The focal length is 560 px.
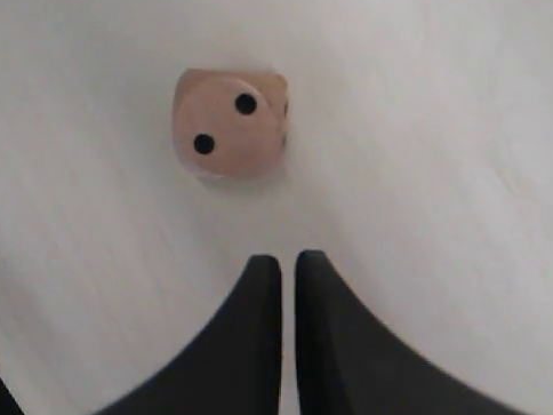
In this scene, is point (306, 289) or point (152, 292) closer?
point (306, 289)

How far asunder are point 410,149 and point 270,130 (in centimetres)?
5.1

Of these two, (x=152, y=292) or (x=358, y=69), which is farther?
(x=152, y=292)

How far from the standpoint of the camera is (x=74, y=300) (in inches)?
7.69

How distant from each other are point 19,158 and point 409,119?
0.126 m

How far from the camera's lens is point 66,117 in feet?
0.586

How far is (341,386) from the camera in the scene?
69mm

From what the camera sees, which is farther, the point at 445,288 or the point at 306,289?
the point at 445,288

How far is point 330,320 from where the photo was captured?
8.8 centimetres

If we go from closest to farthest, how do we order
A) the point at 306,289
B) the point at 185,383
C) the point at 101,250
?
the point at 185,383 → the point at 306,289 → the point at 101,250

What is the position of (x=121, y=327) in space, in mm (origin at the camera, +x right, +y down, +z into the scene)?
(-53, 41, 197)

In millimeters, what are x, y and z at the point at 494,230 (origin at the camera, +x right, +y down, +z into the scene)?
(68, 7, 180)

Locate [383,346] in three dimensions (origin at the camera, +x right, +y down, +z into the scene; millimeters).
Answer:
(15, 19, 80)

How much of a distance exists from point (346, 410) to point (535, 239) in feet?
0.459

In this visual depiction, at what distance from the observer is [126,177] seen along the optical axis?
183 mm

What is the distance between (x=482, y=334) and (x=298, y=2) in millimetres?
121

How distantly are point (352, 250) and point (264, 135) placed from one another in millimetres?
56

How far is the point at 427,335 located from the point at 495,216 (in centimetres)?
4.5

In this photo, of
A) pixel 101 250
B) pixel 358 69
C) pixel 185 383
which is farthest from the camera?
pixel 101 250

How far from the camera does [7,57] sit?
0.175 m

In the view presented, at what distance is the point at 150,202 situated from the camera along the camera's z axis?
18.5cm

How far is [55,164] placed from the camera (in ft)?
0.600

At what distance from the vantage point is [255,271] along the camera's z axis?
0.352ft
